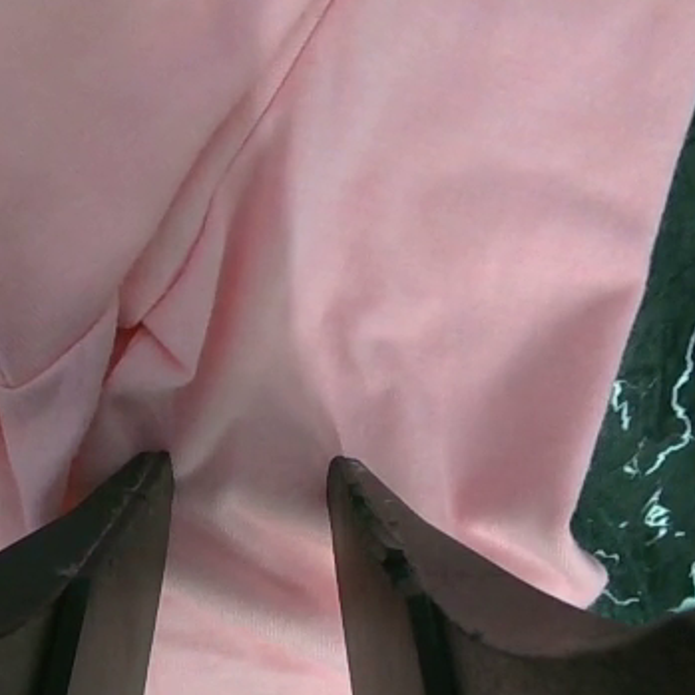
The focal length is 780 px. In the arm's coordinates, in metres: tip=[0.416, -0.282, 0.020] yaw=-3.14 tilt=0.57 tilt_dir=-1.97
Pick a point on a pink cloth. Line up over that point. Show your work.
Pink cloth: at (214, 194)
Going straight down, the gripper lands at: (242, 477)
Error right in the picture ≈ -0.006 m
Error up in the picture ≈ 0.054 m
Picture right, in the arm's axes = (cos(yaw), sin(yaw)) = (cos(-3.14), sin(-3.14)) = (-1.000, -0.002)
Picture up, in the arm's axes = (-sin(yaw), cos(yaw)) = (0.002, -1.000)
Move = error right × picture right + error up × picture up = -0.006 × (-1.000, -0.002) + 0.054 × (0.002, -1.000) = (0.006, -0.054) m
Goal = tip + move = (0.416, -0.282) + (0.006, -0.054) = (0.422, -0.336) m
Distance to move = √(0.006² + (-0.054)²) = 0.054 m
Lined up before moving (within 0.02 m)? 0.054 ≥ 0.02, so no
